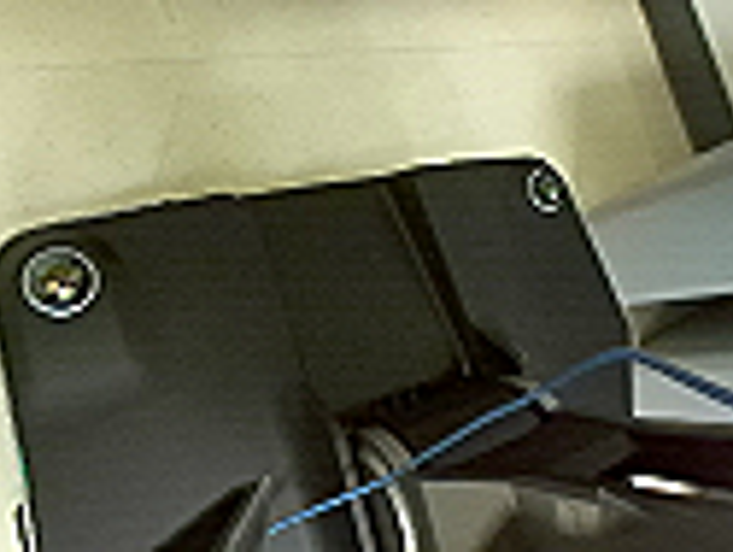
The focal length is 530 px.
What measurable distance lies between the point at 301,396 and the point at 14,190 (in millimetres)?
495

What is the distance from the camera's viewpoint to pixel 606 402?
0.618 meters

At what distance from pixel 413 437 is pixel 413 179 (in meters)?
0.300

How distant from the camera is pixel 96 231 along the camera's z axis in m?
0.439

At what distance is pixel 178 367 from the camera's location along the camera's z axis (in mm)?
438

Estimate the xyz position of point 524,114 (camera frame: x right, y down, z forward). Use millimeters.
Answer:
(328, -335, 1118)

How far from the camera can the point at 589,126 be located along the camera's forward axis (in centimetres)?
119.7

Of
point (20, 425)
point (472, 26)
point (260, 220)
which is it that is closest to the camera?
point (20, 425)

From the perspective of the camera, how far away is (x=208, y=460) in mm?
426

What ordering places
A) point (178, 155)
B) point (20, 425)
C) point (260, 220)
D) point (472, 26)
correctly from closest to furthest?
point (20, 425) → point (260, 220) → point (178, 155) → point (472, 26)

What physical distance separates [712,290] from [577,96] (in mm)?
518

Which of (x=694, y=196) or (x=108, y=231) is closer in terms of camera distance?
(x=108, y=231)

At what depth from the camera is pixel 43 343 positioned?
402mm

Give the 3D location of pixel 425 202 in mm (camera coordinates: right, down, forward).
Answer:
(64, -81, 590)

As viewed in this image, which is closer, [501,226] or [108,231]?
[108,231]

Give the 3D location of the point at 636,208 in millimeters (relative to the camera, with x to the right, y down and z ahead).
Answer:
(485, -122, 977)

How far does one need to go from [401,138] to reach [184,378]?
66.0cm

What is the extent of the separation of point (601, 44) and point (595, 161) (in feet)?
1.021

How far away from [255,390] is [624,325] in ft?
1.547

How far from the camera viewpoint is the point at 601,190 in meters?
1.185

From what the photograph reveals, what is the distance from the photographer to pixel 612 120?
1.236 m

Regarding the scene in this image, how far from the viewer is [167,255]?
459mm

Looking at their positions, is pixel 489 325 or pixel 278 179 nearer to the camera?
pixel 489 325
